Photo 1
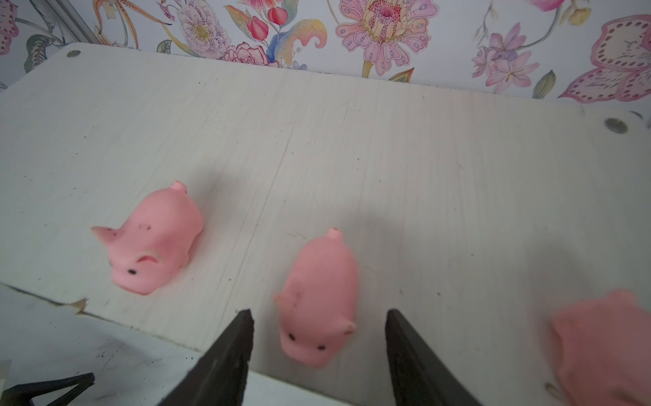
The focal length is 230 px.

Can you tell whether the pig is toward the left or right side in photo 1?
left
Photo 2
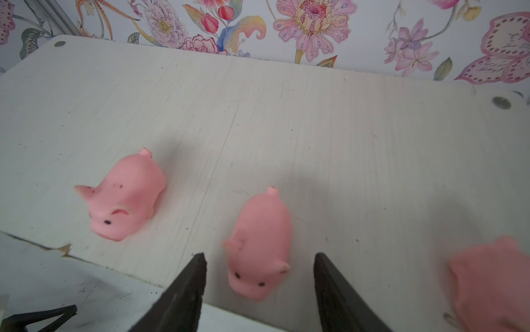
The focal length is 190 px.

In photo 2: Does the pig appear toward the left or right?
left
